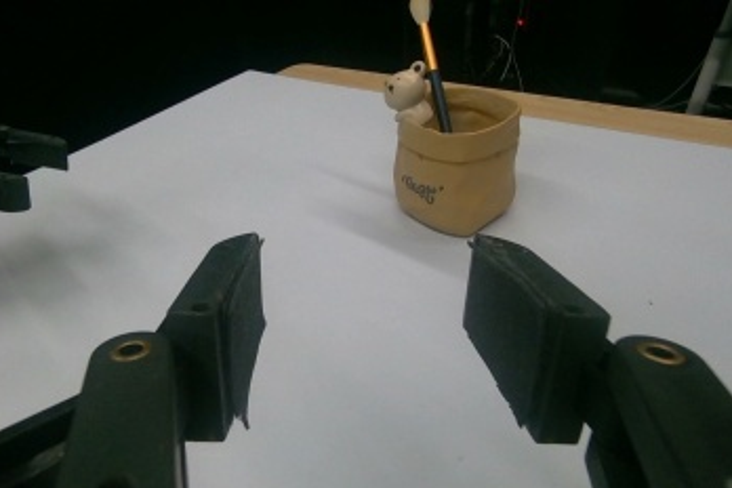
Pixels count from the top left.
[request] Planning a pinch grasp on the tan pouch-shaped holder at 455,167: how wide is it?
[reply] 75 mm.
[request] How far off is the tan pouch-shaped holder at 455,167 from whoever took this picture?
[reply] 278 mm.
